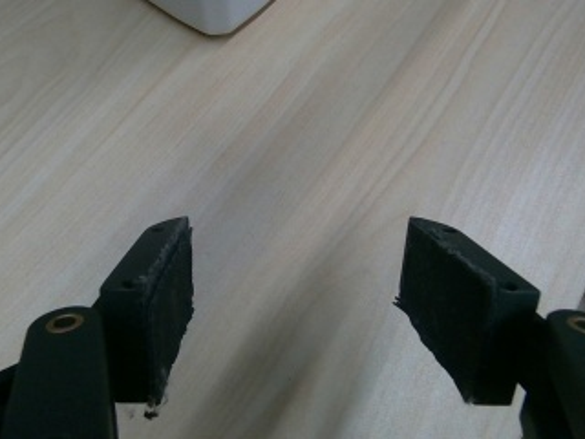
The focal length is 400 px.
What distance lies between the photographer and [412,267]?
101 millimetres

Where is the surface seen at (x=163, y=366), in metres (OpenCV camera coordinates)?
(-0.025, 0.028, 0.075)

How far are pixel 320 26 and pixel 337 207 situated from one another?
92mm

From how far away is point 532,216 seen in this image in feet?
0.538

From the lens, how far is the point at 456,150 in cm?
17.2

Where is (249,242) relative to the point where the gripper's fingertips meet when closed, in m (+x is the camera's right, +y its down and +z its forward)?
(-0.018, 0.001, 0.039)

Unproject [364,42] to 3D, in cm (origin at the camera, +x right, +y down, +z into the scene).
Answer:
(3.3, -8.3, 18.8)

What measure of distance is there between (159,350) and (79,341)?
0.65 inches

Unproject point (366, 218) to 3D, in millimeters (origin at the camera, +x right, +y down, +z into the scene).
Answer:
(29, 0, 159)

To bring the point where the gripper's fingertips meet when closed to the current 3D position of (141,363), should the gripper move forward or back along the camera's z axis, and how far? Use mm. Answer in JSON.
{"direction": "back", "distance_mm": 45}

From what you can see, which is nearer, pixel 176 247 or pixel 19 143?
pixel 176 247

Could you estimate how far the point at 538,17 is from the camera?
0.653 feet

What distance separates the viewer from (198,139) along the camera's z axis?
6.55 inches

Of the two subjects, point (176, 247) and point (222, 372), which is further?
point (222, 372)

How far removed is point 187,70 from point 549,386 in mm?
171

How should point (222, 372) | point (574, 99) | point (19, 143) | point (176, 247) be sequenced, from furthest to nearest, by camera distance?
point (574, 99), point (19, 143), point (222, 372), point (176, 247)

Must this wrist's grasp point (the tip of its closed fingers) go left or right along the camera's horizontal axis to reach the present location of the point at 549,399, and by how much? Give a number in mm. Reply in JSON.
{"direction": "right", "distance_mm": 39}

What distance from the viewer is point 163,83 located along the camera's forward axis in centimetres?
17.5

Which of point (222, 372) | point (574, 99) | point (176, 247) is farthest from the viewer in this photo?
point (574, 99)

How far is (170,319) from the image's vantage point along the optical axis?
0.081m

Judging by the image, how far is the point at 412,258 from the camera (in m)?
0.101

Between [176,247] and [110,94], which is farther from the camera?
[110,94]

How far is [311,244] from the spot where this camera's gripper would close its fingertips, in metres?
0.041

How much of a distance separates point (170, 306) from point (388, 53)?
0.158m

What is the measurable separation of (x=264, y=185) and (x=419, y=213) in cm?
6.3

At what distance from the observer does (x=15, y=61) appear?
0.175 m
